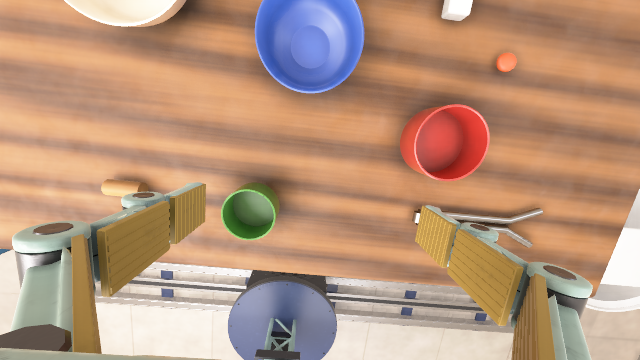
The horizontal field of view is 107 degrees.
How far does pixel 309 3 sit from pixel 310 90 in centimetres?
11.4

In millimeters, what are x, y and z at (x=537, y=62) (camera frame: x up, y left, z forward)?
(170, -315, 345)

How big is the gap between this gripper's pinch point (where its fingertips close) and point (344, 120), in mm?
199

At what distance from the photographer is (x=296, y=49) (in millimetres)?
325

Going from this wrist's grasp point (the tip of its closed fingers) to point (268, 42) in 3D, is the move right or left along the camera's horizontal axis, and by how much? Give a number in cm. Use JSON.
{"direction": "left", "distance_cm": 6.2}

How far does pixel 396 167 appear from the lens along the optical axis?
372 millimetres

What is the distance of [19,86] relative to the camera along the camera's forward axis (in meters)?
0.331

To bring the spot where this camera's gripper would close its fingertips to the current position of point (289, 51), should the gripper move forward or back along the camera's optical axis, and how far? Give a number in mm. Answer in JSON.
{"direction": "forward", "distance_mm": 126}

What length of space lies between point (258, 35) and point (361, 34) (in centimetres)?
12.2

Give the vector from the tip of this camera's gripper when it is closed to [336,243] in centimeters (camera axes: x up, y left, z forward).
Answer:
(-7.9, -3.2, 19.9)

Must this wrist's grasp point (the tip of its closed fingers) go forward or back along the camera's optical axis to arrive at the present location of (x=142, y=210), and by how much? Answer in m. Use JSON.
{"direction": "back", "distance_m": 0.074}

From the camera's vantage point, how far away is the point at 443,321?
4.456 feet

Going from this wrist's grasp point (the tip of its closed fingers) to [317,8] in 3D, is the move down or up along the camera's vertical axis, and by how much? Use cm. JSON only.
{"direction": "up", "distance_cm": 24.9}

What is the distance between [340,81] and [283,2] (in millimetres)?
120

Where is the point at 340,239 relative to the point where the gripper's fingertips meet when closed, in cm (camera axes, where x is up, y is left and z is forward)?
(-7.2, -3.9, 19.8)

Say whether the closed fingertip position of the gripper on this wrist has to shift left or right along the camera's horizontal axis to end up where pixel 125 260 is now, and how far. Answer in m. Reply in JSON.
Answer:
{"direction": "left", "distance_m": 0.087}

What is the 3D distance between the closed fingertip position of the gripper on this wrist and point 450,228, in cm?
10.0

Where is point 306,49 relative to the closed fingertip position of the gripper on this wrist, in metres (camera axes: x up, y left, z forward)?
(0.206, 0.014, 0.127)

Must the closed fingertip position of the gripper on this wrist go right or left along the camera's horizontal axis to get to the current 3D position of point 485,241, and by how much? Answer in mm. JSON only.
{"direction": "right", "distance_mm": 99}

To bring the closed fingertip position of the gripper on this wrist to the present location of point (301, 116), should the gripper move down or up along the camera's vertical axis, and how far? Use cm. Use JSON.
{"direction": "up", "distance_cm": 12.1}
